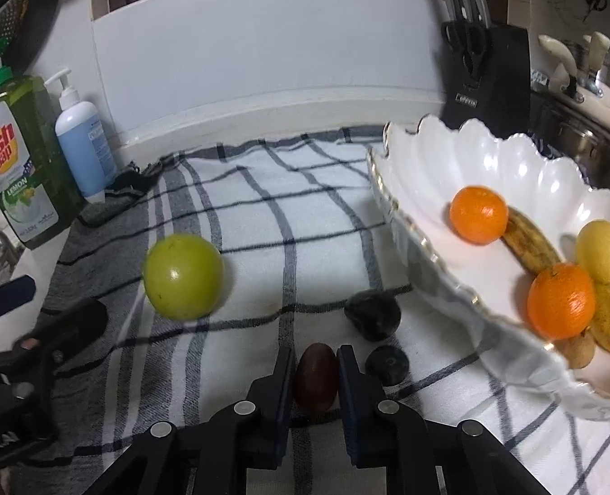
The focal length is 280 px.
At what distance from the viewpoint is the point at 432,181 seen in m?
0.21

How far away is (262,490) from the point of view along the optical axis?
8.3cm

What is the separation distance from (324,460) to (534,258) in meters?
0.18

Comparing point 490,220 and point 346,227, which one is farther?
point 346,227

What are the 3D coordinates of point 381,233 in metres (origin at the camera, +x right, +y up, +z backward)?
(0.056, 0.011, -0.200)

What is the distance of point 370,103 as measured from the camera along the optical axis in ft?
1.24

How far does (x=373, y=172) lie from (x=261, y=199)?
0.13 m

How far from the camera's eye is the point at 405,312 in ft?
0.49

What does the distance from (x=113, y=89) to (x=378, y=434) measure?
0.43 meters

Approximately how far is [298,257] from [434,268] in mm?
109

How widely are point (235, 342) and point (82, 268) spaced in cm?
17.3

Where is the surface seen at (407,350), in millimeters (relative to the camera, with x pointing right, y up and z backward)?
(54, -53, -132)

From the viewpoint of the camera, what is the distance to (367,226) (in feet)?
0.68

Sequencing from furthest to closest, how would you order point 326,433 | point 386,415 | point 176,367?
point 176,367 → point 326,433 → point 386,415

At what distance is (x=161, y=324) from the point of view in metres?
0.15

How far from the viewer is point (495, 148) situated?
222 millimetres

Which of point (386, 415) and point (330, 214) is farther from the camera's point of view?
point (330, 214)

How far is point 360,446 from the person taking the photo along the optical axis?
59 millimetres

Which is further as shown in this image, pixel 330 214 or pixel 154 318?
pixel 330 214

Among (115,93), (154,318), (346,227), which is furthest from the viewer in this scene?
(115,93)

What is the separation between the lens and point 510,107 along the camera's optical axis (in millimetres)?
308

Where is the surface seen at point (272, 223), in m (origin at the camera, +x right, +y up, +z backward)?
(-0.025, 0.019, -0.216)

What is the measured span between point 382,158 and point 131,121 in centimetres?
34.3
